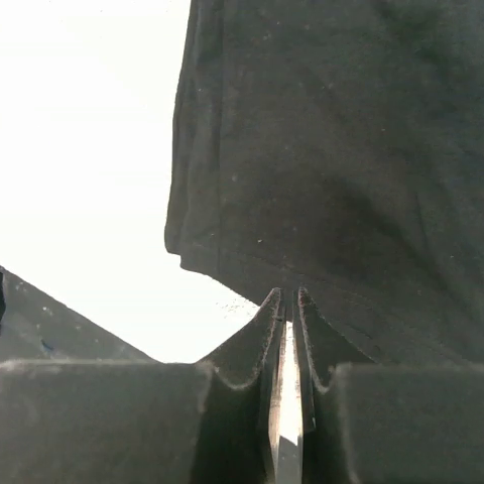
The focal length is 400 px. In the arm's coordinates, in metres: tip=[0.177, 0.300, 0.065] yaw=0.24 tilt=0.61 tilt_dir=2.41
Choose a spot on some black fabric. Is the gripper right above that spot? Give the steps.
Black fabric: at (398, 158)
Spot straight below the gripper: (325, 253)
Offset right in the picture ≈ 0.030 m
Offset up in the picture ≈ 0.046 m
Picture right, in the arm's axes = (cos(yaw), sin(yaw)) = (cos(0.24), sin(0.24)) = (0.971, 0.238)
Picture up, in the arm's axes = (-sin(yaw), cos(yaw)) = (-0.238, 0.971)
Move = offset right × picture right + offset up × picture up = 0.030 × (0.971, 0.238) + 0.046 × (-0.238, 0.971) = (0.018, 0.052) m
New position = tip + move = (0.177, 0.300) + (0.018, 0.052) = (0.195, 0.352) m
Distance to move = √(0.018² + 0.052²) = 0.055 m
Lined up (within 0.02 m)? 0.055 ≥ 0.02, so no
